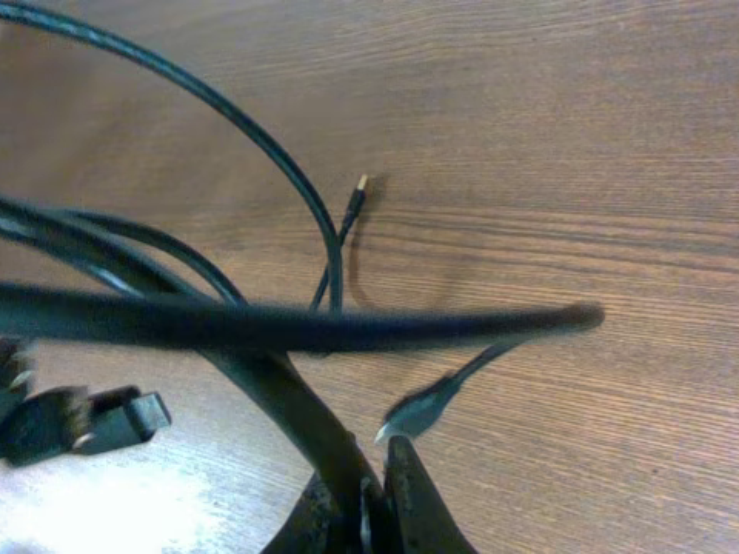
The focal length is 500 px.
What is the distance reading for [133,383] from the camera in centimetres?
43.8

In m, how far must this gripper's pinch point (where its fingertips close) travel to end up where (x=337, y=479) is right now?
0.026

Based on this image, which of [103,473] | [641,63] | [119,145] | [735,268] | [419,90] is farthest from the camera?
[119,145]

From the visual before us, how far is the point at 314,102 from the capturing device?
44.3cm

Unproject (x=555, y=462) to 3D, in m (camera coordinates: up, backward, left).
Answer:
(-0.101, -0.269, -0.101)

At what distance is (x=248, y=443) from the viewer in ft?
1.192

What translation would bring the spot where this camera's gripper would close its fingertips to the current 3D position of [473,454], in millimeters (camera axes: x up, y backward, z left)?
(-69, -195, -59)

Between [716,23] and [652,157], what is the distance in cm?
9.7

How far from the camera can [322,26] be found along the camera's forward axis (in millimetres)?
472

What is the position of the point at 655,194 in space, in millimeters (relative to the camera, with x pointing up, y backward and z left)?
(48, -288, -167)

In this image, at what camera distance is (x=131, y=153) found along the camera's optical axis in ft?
1.808

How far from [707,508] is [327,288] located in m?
0.260

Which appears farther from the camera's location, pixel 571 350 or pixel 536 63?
pixel 536 63

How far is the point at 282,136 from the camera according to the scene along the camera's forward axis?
17.68 inches

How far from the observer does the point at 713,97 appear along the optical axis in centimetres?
29.0

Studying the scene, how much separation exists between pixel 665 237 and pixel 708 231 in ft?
0.069

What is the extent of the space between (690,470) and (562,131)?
212 mm

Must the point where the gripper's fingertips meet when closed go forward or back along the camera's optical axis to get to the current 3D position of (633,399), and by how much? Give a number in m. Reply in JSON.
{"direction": "forward", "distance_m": 0.166}

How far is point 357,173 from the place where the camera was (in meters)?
0.395

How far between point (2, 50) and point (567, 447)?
39.61 inches

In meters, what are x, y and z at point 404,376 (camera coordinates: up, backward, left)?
(-0.064, -0.324, -0.023)

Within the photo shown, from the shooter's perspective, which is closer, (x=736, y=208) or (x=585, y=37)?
(x=736, y=208)

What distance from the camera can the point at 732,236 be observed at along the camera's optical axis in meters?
0.263

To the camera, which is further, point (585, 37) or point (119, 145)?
point (119, 145)

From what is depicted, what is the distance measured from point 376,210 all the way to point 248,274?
0.121 m

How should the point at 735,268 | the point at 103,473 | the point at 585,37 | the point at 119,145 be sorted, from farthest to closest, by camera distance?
1. the point at 119,145
2. the point at 103,473
3. the point at 585,37
4. the point at 735,268

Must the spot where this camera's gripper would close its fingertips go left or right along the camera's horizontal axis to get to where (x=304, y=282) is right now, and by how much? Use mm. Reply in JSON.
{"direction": "left", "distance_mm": 52}
